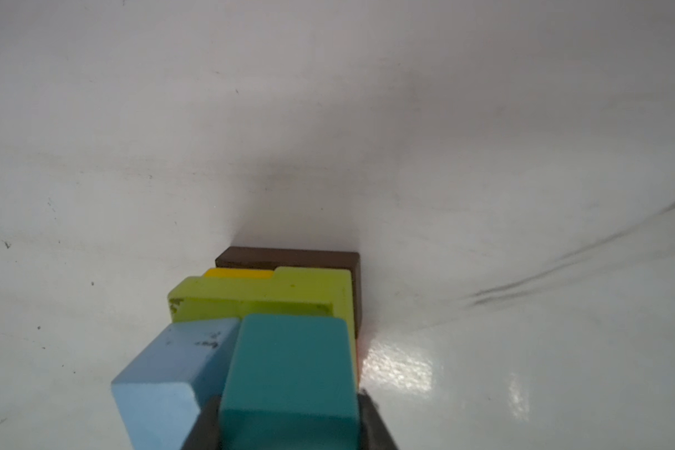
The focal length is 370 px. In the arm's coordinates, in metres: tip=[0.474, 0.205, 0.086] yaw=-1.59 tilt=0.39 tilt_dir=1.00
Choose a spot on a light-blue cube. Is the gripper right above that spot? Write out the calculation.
Light-blue cube: at (162, 388)
Where the gripper would land: (281, 416)
Error right in the picture ≈ -0.032 m
Error up in the picture ≈ 0.002 m
Picture right, in the arm's axes = (cos(yaw), sin(yaw)) = (cos(-1.59), sin(-1.59)) = (-0.019, -1.000)
Picture up, in the arm's axes = (-sin(yaw), cos(yaw)) = (1.000, -0.019)
Move = error right · picture right + error up · picture up = -0.032 · (-0.019, -1.000) + 0.002 · (1.000, -0.019) = (0.003, 0.032) m
Goal = tip + move = (0.474, 0.205) + (0.003, 0.032) = (0.477, 0.237) m
Length of the move = √(0.003² + 0.032²) = 0.032 m
Lined up (within 0.02 m)? 0.032 ≥ 0.02, so no
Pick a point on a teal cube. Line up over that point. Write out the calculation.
Teal cube: at (288, 404)
Where the gripper would land: (281, 416)
Error right in the picture ≈ 0.006 m
Error up in the picture ≈ 0.014 m
Picture right, in the arm's axes = (cos(yaw), sin(yaw)) = (cos(-1.59), sin(-1.59)) = (-0.019, -1.000)
Picture up, in the arm's axes = (-sin(yaw), cos(yaw)) = (1.000, -0.019)
Move = error right · picture right + error up · picture up = 0.006 · (-0.019, -1.000) + 0.014 · (1.000, -0.019) = (0.014, -0.006) m
Goal = tip + move = (0.474, 0.205) + (0.014, -0.006) = (0.488, 0.199) m
Length of the move = √(0.014² + (-0.006)²) = 0.015 m
Lined up before the move (within 0.02 m)? 0.015 < 0.02, so yes
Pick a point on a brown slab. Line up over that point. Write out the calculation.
Brown slab: at (240, 256)
Where the gripper would land: (281, 416)
Error right in the picture ≈ -0.040 m
Error up in the picture ≈ 0.010 m
Picture right, in the arm's axes = (cos(yaw), sin(yaw)) = (cos(-1.59), sin(-1.59)) = (-0.019, -1.000)
Picture up, in the arm's axes = (-sin(yaw), cos(yaw)) = (1.000, -0.019)
Move = error right · picture right + error up · picture up = -0.040 · (-0.019, -1.000) + 0.010 · (1.000, -0.019) = (0.011, 0.040) m
Goal = tip + move = (0.474, 0.205) + (0.011, 0.040) = (0.485, 0.245) m
Length of the move = √(0.011² + 0.040²) = 0.041 m
Lined up before the move (within 0.02 m)? 0.041 ≥ 0.02, so no
